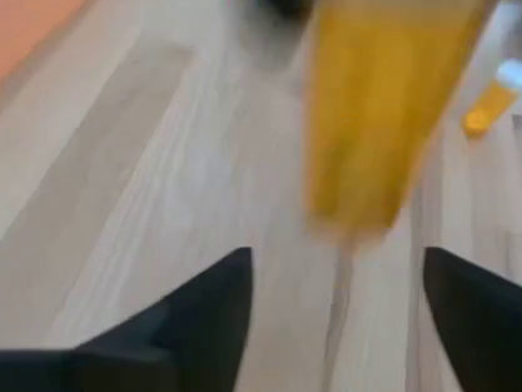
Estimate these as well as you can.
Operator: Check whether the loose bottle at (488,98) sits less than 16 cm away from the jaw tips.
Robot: no
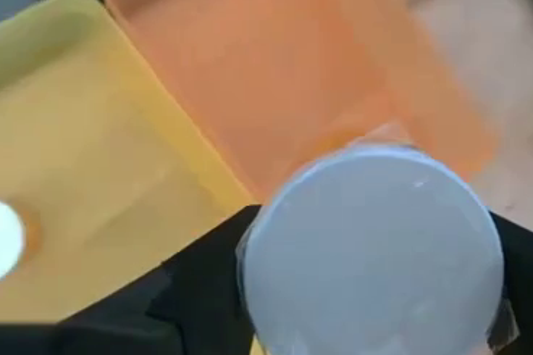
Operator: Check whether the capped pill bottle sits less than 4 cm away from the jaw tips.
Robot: yes
